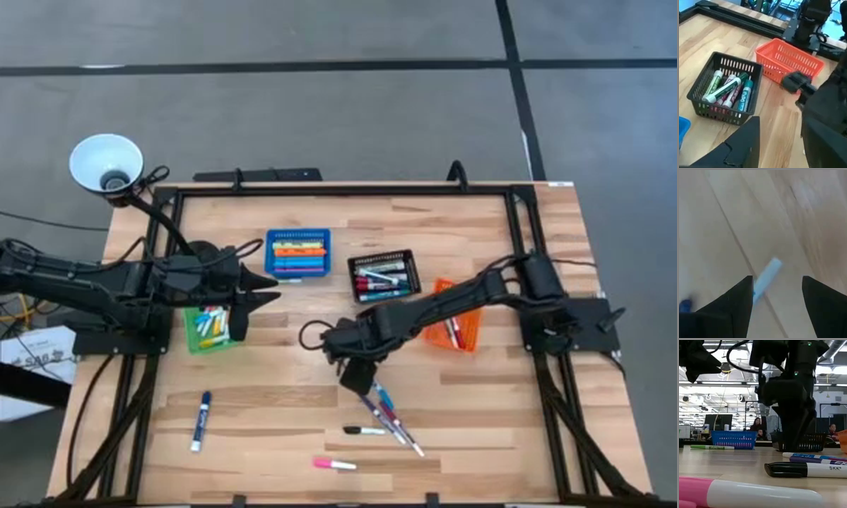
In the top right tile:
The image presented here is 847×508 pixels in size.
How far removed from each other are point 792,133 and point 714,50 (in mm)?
310

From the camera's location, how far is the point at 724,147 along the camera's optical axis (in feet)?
0.227

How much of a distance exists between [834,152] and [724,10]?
2.421 feet

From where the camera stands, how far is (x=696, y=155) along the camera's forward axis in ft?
1.005

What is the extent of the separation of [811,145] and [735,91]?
1.073 feet

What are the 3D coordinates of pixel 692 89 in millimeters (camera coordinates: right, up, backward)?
(-119, -10, -340)

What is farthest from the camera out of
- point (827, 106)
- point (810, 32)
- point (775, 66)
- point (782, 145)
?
point (810, 32)

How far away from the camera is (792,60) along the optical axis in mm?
556

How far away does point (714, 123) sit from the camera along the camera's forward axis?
1.185ft

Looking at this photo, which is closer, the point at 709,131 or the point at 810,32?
the point at 709,131

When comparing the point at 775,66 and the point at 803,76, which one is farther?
the point at 775,66

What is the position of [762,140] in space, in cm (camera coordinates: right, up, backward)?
(0.0, -10.1, -35.6)

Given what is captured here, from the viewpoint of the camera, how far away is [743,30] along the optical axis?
68.3cm

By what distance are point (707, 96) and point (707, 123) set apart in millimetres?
49

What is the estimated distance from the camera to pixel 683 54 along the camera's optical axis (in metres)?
0.498

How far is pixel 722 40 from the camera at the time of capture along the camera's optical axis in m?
0.594

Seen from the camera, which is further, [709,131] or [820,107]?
[709,131]

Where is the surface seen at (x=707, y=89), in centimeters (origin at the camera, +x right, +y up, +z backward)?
(-10.8, -1.1, -39.8)

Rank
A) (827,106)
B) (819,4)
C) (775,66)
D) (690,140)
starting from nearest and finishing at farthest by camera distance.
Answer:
(827,106) < (690,140) < (775,66) < (819,4)

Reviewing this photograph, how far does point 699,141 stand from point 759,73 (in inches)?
7.13

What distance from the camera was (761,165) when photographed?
1.043 feet

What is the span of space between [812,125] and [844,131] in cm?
16.0

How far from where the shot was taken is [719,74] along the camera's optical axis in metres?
0.439
